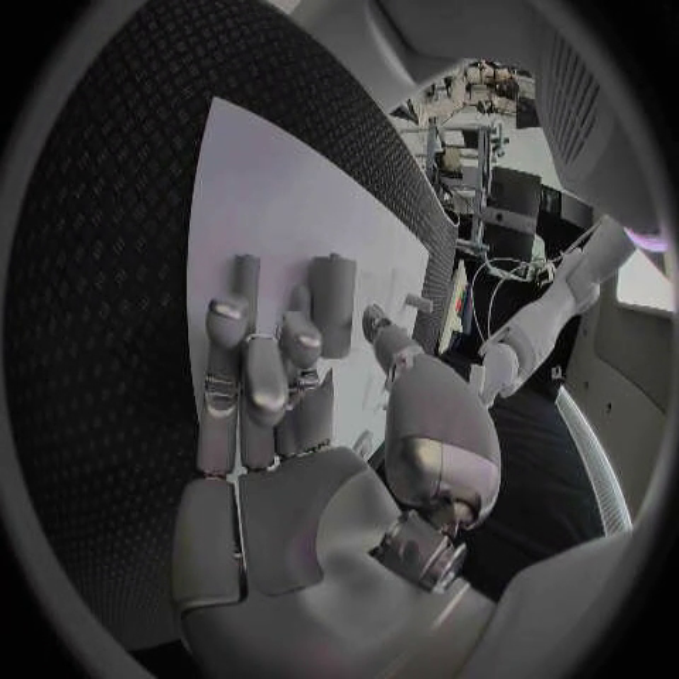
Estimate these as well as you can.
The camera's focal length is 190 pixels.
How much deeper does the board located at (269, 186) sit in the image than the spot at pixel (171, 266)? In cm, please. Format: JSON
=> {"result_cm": 2.3}
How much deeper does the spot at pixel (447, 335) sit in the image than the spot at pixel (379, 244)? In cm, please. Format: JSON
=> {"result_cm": 118.9}
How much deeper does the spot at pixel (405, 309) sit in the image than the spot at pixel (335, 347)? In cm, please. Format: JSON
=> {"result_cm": 15.6}
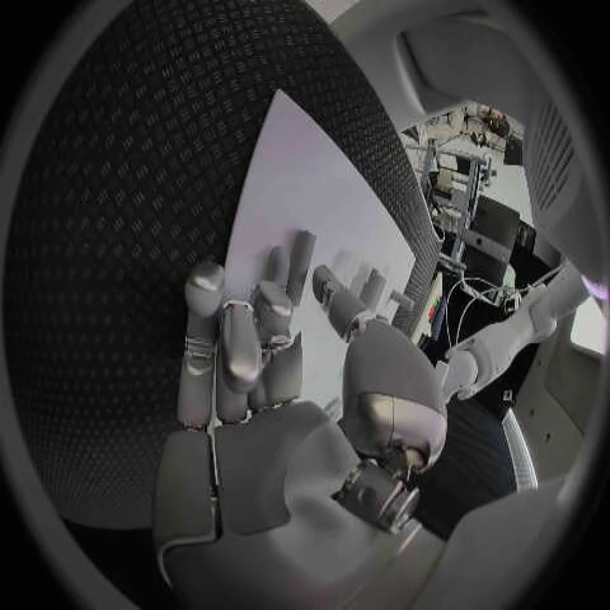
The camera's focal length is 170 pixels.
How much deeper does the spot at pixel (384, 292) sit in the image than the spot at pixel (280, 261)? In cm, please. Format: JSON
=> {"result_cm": 13.9}
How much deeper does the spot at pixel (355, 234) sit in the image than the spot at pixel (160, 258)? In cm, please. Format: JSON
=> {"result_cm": 9.1}
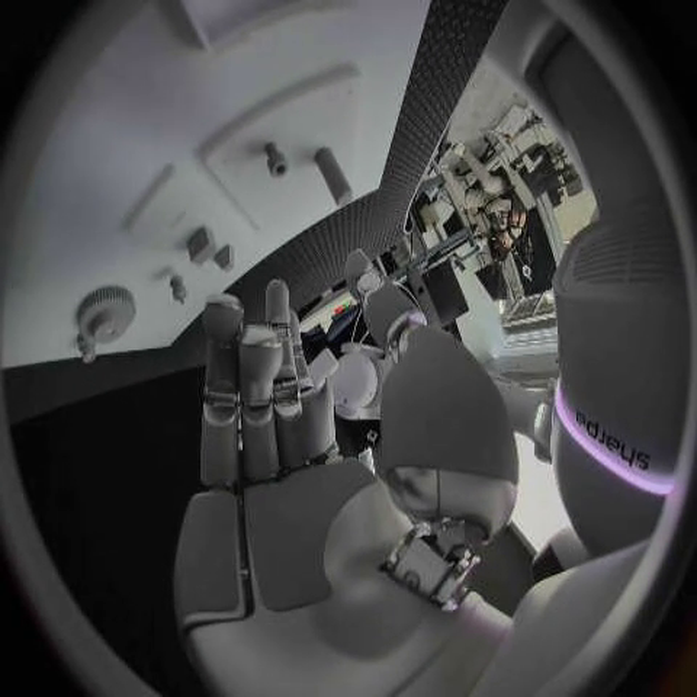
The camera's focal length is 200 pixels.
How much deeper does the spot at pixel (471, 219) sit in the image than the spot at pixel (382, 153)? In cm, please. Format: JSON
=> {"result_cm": 195.4}
